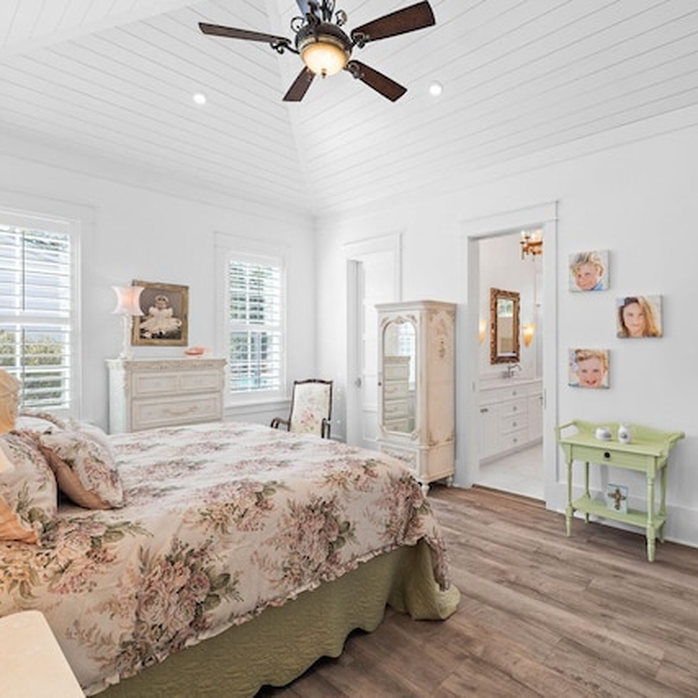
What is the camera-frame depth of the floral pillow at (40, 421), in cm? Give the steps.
Edges: (16, 423), (65, 424)
Physical size across the line of sight ~ 20.2 cm
Apparent size = sqrt((65 - 16)**2 + (424 - 423)**2) = 49 px
Focal length ~ 460 px
Depth = focal length * physical size / apparent size = 460 * 20.2 / 49 = 189.6 cm
